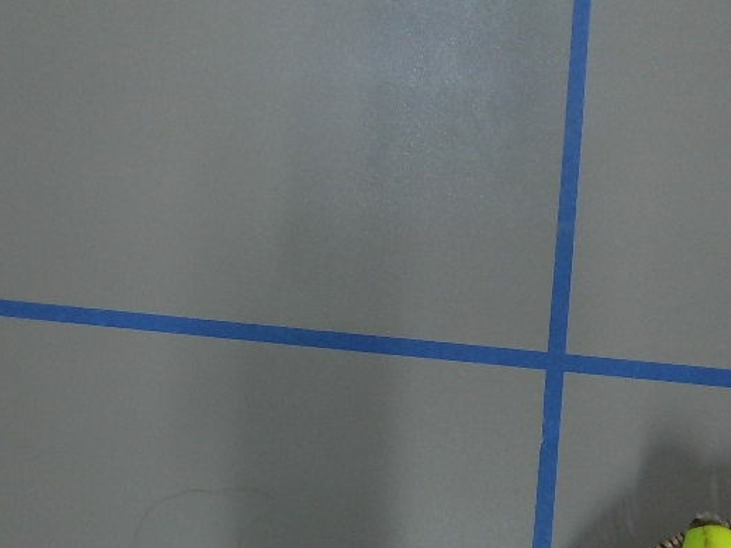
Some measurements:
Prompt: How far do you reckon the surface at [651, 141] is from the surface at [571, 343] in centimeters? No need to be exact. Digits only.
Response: 13

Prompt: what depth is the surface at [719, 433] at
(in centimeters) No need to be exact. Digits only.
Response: 35

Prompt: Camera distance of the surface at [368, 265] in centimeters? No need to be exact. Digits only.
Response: 38

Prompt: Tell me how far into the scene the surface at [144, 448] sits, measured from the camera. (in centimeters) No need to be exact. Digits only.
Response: 37

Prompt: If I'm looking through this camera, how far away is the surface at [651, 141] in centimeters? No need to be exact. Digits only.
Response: 38

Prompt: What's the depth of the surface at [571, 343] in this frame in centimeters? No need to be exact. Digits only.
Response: 37

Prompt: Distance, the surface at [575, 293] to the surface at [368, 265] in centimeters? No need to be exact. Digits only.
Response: 12

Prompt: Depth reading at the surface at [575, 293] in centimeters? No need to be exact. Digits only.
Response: 37

